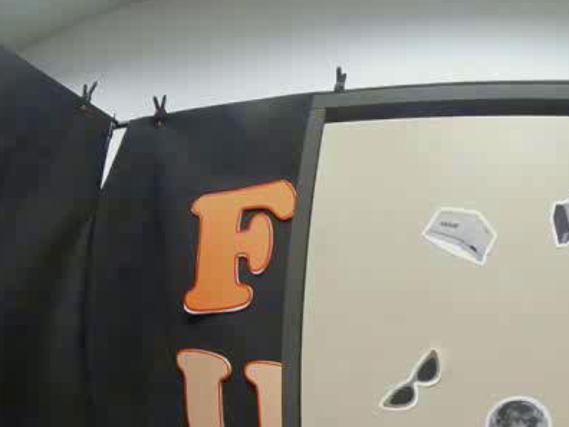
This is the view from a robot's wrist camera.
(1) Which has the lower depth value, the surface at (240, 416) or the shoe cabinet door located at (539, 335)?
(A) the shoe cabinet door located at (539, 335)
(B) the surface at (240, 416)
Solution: A
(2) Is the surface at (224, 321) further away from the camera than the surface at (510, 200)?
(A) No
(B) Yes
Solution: B
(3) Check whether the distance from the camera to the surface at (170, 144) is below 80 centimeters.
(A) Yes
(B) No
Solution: B
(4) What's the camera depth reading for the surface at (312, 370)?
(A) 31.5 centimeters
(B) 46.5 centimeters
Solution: A
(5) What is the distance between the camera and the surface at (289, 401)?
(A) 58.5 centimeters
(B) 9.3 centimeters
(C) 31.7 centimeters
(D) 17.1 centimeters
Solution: C
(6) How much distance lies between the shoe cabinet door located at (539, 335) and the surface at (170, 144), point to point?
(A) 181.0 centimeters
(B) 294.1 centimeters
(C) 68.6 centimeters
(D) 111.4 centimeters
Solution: D
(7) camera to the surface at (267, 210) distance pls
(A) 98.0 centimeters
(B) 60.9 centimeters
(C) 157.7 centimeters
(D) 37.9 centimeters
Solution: A
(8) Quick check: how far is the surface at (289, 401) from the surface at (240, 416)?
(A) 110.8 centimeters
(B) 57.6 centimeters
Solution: B
